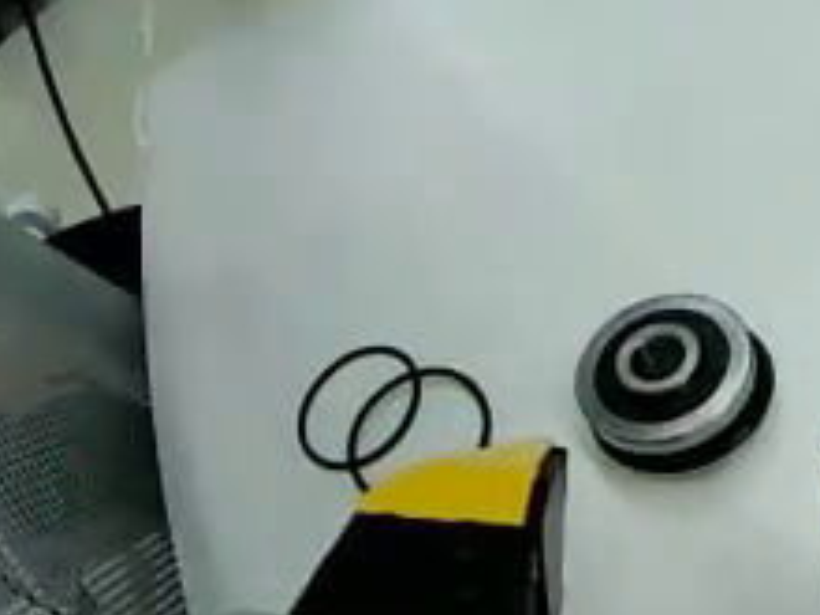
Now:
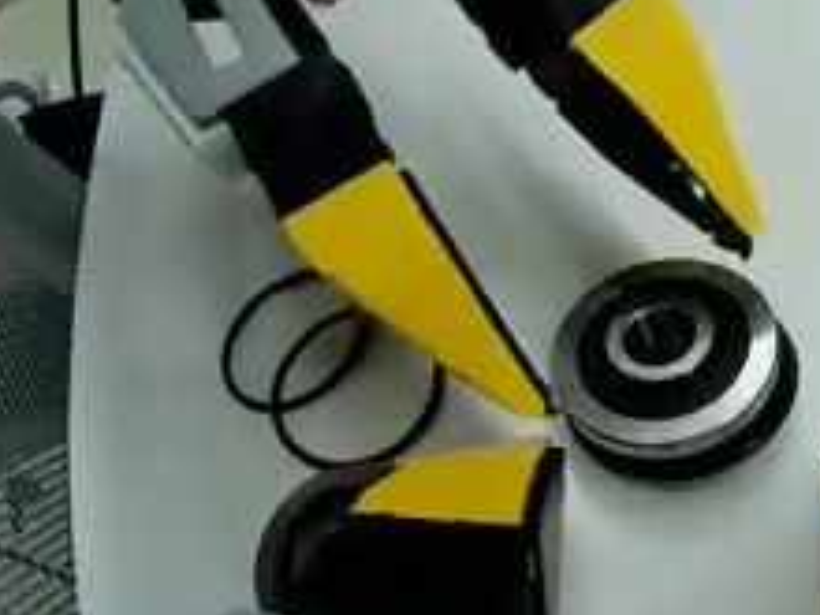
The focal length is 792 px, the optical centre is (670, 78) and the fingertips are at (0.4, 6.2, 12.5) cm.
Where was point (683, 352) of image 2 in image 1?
[677, 366]
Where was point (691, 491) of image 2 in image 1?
[689, 489]
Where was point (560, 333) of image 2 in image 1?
[580, 364]
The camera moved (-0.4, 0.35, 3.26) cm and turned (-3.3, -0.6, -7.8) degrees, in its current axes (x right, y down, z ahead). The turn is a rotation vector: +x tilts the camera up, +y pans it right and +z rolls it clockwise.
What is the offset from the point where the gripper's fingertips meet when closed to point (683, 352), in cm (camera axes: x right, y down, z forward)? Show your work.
Same point in image 1: (677, 366)
Lens distortion: too large to triangulate
Depth by eye: about 13.3 cm
Right of the camera: about 0.2 cm
Down from the camera: about 4.8 cm
Offset = (right, down, depth) - fingertips = (0.2, 4.8, 13.3) - (0.4, 6.2, 12.5) = (-0.2, -1.4, 0.8) cm
Between the fingers? maybe
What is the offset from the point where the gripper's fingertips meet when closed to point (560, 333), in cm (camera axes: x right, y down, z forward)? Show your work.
Same point in image 1: (580, 364)
Lens distortion: too large to triangulate
Depth by eye: about 14.1 cm
Right of the camera: about -2.0 cm
Down from the camera: about 4.7 cm
Offset = (right, down, depth) - fingertips = (-2.0, 4.7, 14.1) - (0.4, 6.2, 12.5) = (-2.4, -1.5, 1.6) cm
Between the fingers? no
